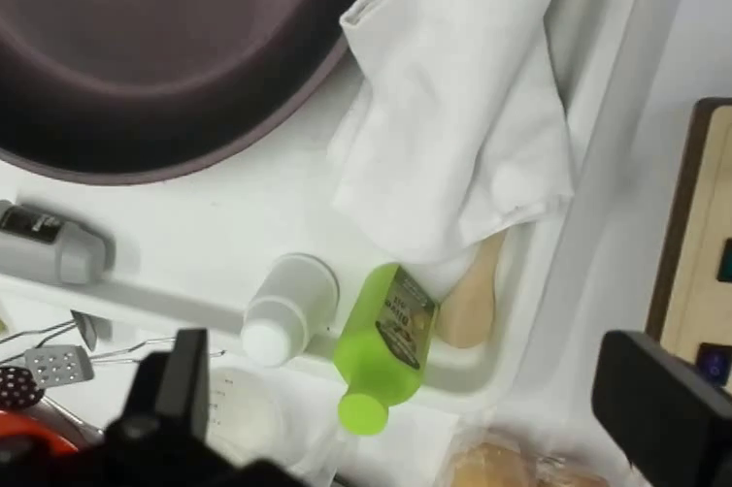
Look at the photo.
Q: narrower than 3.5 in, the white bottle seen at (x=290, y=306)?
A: Yes
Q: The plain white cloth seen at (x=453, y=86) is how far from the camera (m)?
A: 0.300 m
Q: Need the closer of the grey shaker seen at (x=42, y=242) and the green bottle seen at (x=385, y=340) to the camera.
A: The green bottle
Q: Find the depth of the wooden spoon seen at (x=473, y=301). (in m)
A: 0.391 m
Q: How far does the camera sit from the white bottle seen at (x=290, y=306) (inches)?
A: 14.9 in
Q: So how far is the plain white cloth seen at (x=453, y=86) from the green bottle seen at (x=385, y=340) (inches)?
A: 4.8 in
